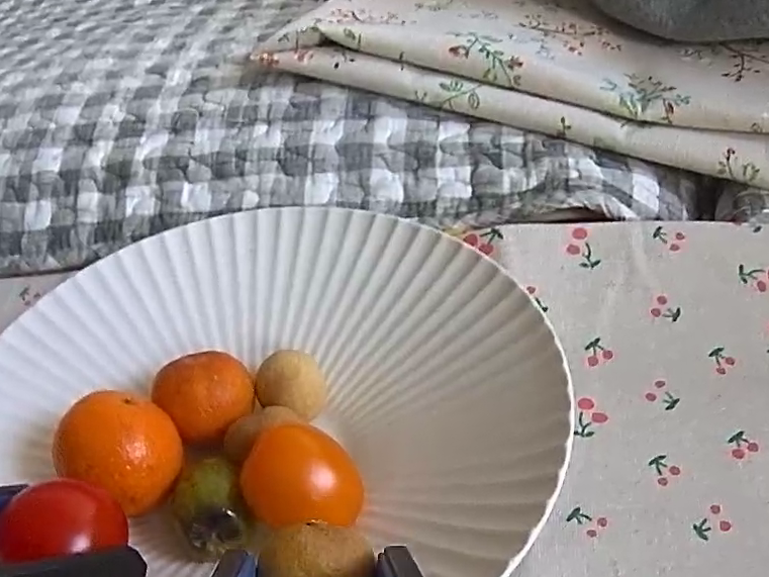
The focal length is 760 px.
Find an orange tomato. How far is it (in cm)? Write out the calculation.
Pixel: (301, 476)
Edge pixels: (239, 476), (360, 474)
Size in pixels = √((360 − 239)² + (476 − 474)²) = 121 px
Physical size ≈ 3.6 cm
Distance from the camera = focal length × physical size / size in pixels = 760 × 3.6 / 121 = 22.6 cm
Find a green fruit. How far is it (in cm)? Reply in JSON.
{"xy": [205, 488], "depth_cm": 23.0}
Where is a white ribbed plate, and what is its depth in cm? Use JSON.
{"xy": [418, 314], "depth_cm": 27.5}
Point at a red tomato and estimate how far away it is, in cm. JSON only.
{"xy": [59, 518], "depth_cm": 19.1}
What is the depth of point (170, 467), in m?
0.237
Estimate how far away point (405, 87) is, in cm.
35.5
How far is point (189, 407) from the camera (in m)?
0.256
